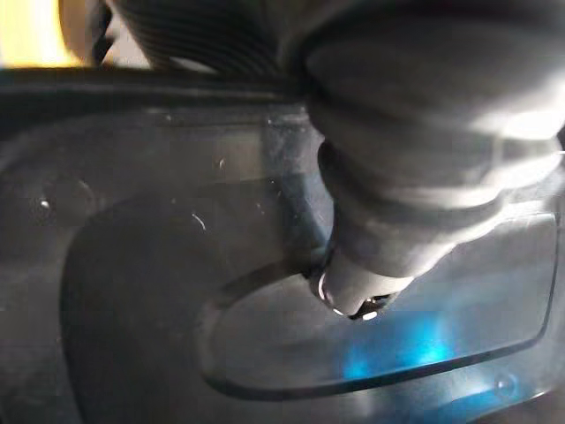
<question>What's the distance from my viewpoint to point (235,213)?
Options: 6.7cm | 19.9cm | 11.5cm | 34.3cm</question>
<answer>11.5cm</answer>
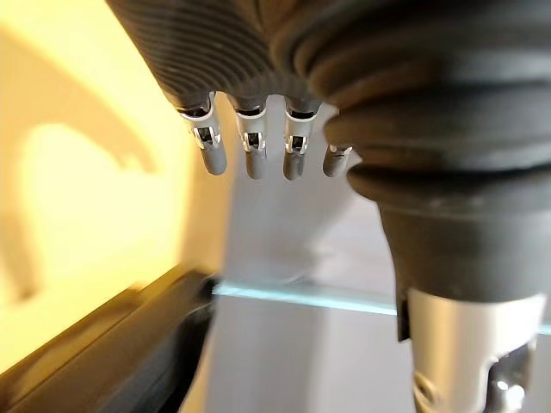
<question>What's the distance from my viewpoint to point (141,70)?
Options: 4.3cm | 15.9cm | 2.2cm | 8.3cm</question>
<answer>15.9cm</answer>
